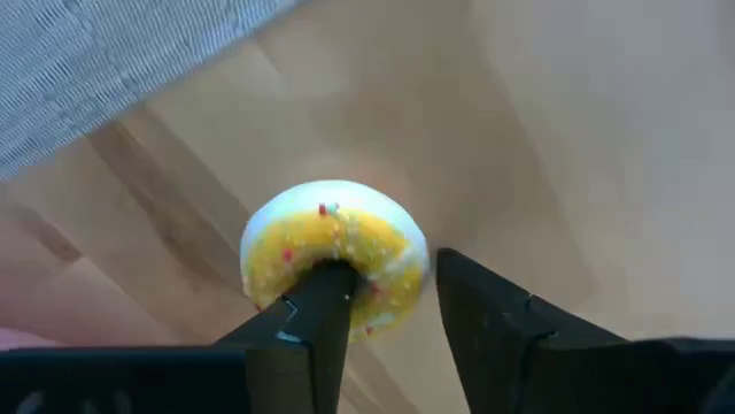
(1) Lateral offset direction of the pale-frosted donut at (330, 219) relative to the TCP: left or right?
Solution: left
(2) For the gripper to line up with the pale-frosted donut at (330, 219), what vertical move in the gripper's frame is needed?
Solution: up: 21 mm
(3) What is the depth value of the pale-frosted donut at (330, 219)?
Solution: 92 mm
